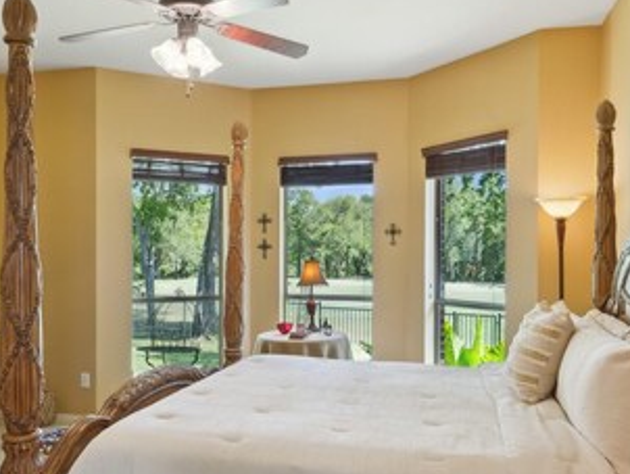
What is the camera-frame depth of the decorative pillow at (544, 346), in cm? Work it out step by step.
Edges: (557, 301), (522, 402)
Actual span across the line of sight ~ 42.1 cm
Apparent span = sqrt((557 - 522)**2 + (402 - 301)**2) = 107 px
Focal length ~ 630 px
Distance from the camera = focal length * actual span / apparent span = 630 * 42.1 / 107 = 247.9 cm
